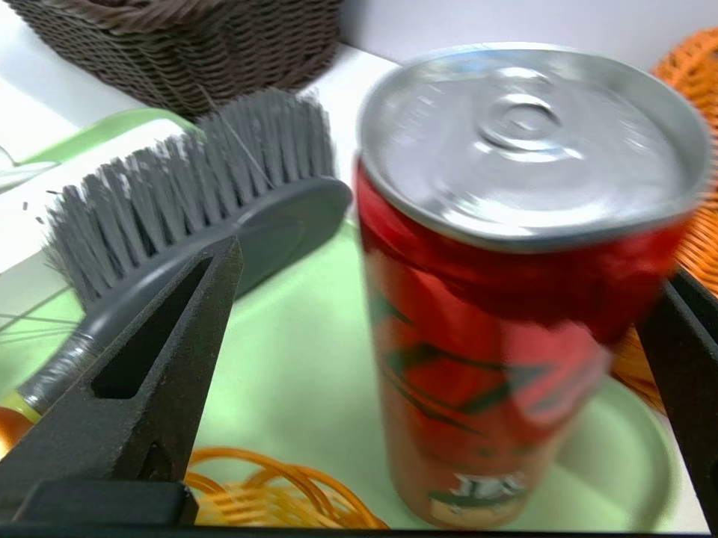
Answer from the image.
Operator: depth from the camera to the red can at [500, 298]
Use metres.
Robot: around 0.070 m
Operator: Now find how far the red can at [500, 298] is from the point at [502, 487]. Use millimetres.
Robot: around 77 mm
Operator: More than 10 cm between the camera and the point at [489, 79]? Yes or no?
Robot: no
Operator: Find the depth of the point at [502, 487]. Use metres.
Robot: around 0.124 m
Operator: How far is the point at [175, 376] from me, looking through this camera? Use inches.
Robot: around 3.3 in
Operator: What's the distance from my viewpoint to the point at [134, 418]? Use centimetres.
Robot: around 7.0 cm
